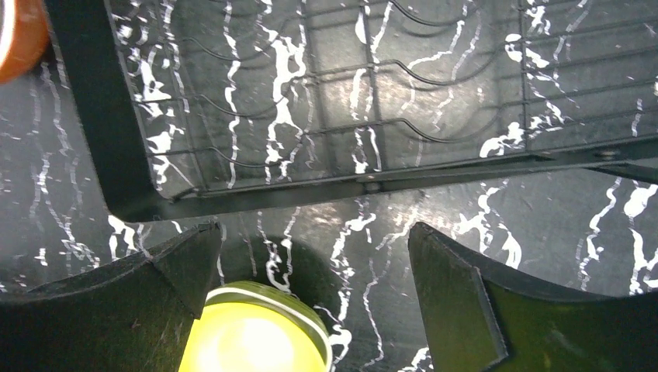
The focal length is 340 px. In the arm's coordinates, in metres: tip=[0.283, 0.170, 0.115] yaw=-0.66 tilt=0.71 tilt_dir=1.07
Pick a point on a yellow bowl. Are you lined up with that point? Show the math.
Yellow bowl: pixel (245, 339)
Where the gripper would land if it went straight down: (329, 198)
Error right in the image ~ -0.061 m
Error up in the image ~ -0.104 m
Image right, in the arm's axes = (cos(yaw), sin(yaw)) = (cos(-0.66), sin(-0.66)) = (0.790, -0.613)
Image up, in the arm's axes = (-sin(yaw), cos(yaw)) = (0.613, 0.790)
Move = error right * image right + error up * image up = -0.061 * (0.790, -0.613) + (-0.104) * (0.613, 0.790) = (-0.112, -0.045) m
Target = tip + move = (0.283, 0.170) + (-0.112, -0.045) = (0.171, 0.125) m
Distance to move = sqrt((-0.112)**2 + (-0.045)**2) = 0.121 m
Lined up (within 0.02 m)? 0.121 >= 0.02, so no
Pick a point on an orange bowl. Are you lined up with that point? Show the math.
Orange bowl: pixel (23, 27)
Where the gripper would land if it went straight down: (329, 198)
Error right in the image ~ -0.181 m
Error up in the image ~ 0.104 m
Image right, in the arm's axes = (cos(yaw), sin(yaw)) = (cos(-0.66), sin(-0.66)) = (0.790, -0.613)
Image up, in the arm's axes = (-sin(yaw), cos(yaw)) = (0.613, 0.790)
Move = error right * image right + error up * image up = -0.181 * (0.790, -0.613) + 0.104 * (0.613, 0.790) = (-0.079, 0.193) m
Target = tip + move = (0.283, 0.170) + (-0.079, 0.193) = (0.204, 0.363) m
Distance to move = sqrt((-0.079)**2 + 0.193**2) = 0.209 m
Lined up (within 0.02 m)? 0.209 >= 0.02, so no
